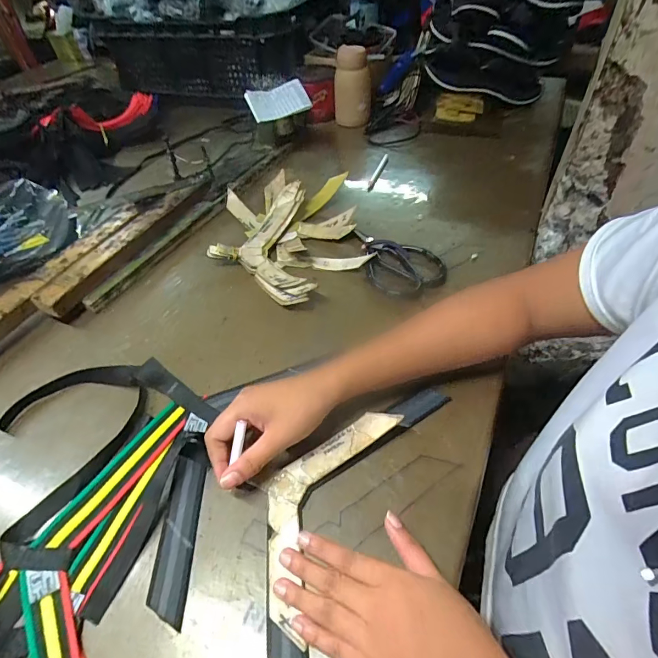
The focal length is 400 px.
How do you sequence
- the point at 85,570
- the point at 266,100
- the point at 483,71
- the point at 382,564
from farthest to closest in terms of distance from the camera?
1. the point at 483,71
2. the point at 266,100
3. the point at 85,570
4. the point at 382,564

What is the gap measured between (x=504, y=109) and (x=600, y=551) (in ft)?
2.969

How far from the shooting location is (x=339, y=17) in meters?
0.920

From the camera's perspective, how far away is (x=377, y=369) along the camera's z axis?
1.229ft

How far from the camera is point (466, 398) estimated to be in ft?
1.336

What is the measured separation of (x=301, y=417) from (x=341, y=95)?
29.82 inches

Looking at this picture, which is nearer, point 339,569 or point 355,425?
point 339,569

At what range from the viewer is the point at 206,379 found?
44.5 centimetres

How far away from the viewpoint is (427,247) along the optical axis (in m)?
0.569

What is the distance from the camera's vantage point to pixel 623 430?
230 mm

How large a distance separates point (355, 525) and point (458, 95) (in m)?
0.879

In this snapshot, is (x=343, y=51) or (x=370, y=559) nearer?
(x=370, y=559)

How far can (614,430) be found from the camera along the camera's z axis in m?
0.234

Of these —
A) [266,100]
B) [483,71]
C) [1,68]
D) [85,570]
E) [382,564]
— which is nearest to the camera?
[382,564]

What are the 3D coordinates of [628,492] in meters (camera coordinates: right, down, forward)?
(0.157, 0.085, 0.211)

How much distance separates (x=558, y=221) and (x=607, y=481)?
0.412m

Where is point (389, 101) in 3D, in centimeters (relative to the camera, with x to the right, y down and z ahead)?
(14.0, -53.0, 93.8)

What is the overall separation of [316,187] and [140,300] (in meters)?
0.388

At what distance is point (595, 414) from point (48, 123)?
43.33 inches

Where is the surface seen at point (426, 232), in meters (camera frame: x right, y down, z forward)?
(0.145, -0.144, 0.600)

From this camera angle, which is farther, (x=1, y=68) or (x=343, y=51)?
(x=1, y=68)

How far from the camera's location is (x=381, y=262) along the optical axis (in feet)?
1.814

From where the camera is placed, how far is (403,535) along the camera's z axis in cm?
31.3
